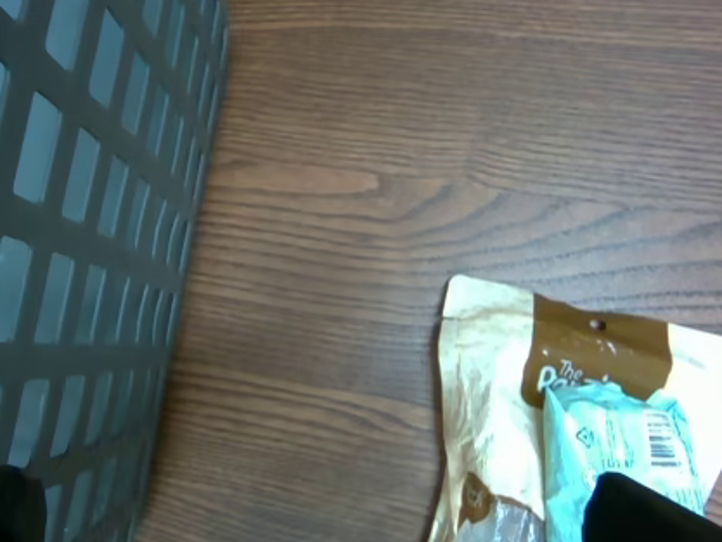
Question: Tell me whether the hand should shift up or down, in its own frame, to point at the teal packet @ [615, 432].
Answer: Down.

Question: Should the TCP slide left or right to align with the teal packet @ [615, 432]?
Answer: Right.

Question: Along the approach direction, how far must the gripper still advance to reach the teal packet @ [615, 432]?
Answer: 12.6cm.

